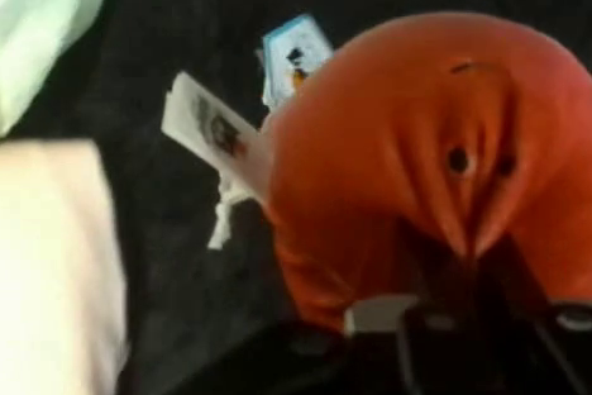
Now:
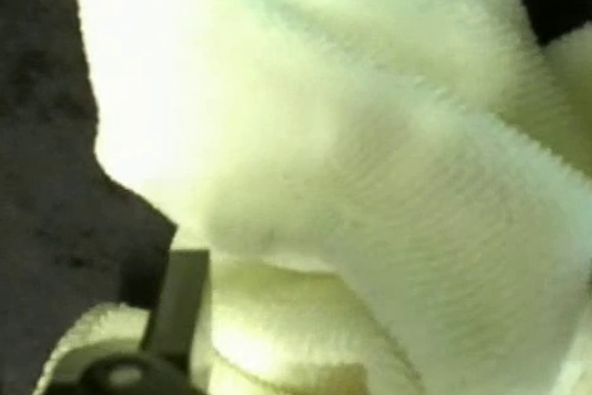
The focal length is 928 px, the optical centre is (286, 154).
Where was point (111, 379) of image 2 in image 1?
on the gripper
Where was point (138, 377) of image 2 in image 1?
on the gripper
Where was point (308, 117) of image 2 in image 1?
out of view
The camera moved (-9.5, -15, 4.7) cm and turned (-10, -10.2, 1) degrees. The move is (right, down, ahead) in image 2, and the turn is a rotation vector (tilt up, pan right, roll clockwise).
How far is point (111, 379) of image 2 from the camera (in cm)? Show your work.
Match in image 1: it moves with the camera, so can't triangulate
Depth by eye ≈ 11.3 cm
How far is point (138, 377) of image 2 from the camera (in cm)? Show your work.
Match in image 1: it moves with the camera, so can't triangulate
Depth by eye ≈ 11.4 cm
